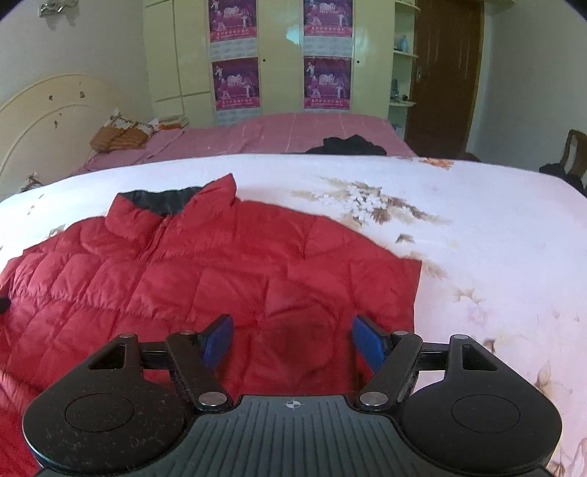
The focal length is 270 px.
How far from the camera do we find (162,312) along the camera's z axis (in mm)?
196

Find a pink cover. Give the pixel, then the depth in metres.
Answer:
[279, 134], 1.349 metres

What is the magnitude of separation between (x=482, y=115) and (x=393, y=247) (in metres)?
3.093

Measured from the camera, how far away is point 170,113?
6.434 feet

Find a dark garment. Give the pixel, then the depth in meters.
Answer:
(349, 145), 0.989 meters

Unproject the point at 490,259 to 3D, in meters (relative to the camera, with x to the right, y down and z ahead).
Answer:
(0.238, 0.006, 0.267)

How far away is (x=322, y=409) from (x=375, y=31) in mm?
2396

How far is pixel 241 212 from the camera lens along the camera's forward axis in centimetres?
30.0

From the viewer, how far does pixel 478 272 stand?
254 millimetres

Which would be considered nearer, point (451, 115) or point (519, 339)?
point (519, 339)

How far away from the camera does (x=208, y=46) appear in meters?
1.609

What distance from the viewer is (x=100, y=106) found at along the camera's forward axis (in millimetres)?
1209

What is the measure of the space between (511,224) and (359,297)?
1.045ft

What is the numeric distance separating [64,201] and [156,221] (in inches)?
12.31

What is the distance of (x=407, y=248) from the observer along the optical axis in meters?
0.286

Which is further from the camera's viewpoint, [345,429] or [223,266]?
[223,266]

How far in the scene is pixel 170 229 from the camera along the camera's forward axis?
0.282 m

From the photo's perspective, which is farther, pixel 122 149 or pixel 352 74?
pixel 352 74

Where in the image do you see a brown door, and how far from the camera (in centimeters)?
[440,73], 198.1 centimeters

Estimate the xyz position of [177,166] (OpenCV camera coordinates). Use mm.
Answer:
(-218, -165, 458)
